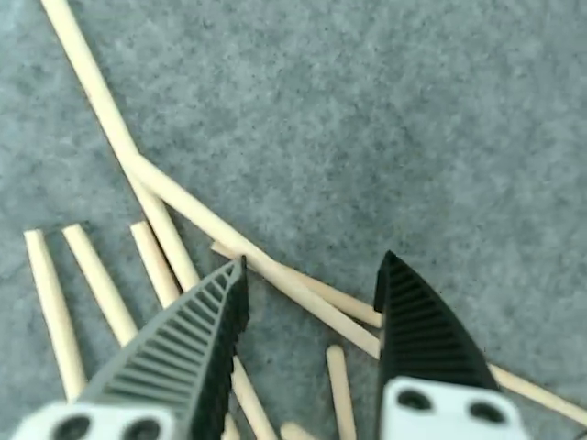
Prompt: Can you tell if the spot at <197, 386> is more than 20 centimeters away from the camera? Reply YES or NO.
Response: NO.

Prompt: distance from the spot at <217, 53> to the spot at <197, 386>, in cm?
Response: 9.3 centimeters.

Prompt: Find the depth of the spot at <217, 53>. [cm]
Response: 12.6 centimeters.

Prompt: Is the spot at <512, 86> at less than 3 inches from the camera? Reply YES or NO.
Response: NO.

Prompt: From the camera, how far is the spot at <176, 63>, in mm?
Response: 123 millimeters.

